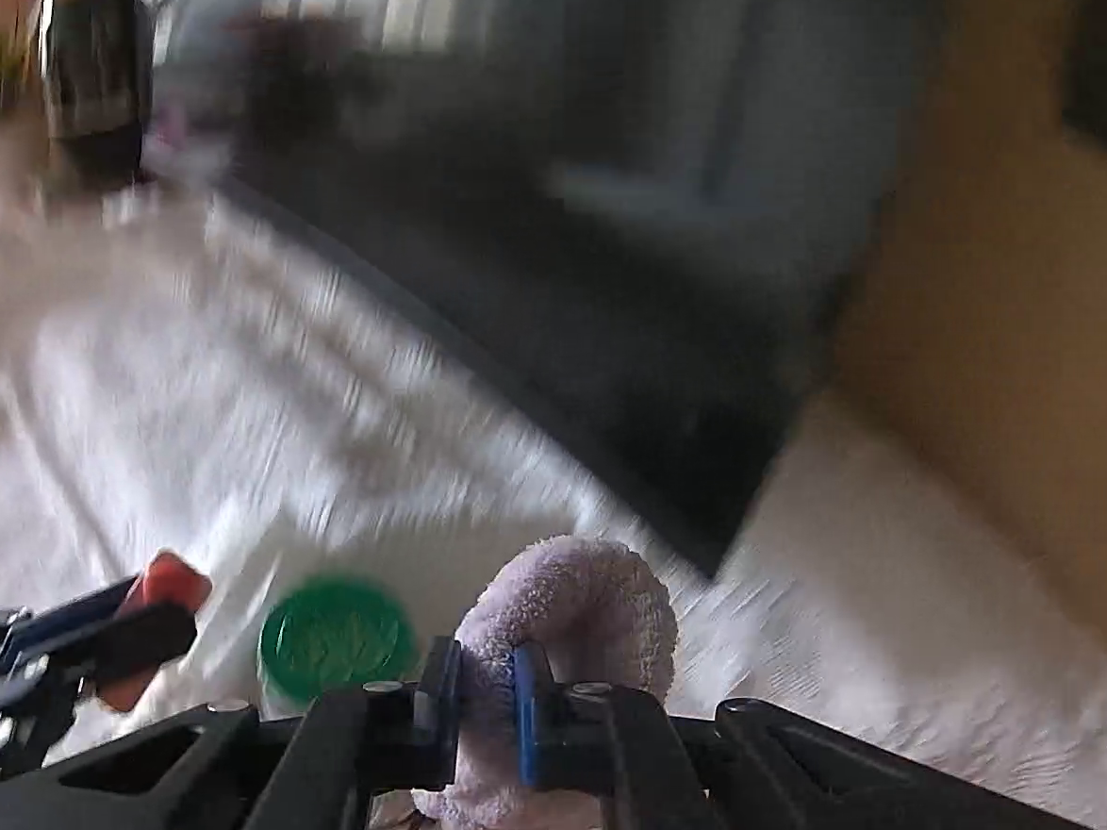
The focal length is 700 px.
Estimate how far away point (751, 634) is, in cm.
35.7
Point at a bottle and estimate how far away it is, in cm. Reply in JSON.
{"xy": [88, 50], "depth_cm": 62.8}
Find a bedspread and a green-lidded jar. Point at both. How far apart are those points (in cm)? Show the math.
Bedspread: pixel (191, 456), depth ≈ 42.4 cm
Green-lidded jar: pixel (338, 639), depth ≈ 29.4 cm
Gap in the image plane ≈ 15.3 cm
Depth gap = 42.4 - 29.4 = 13.0 cm
Total distance = √(gap in the image plane² + depth gap²) = √(15.3² + 13.0²) = 20.1 cm
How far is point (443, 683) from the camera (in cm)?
10.2
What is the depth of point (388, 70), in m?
0.339
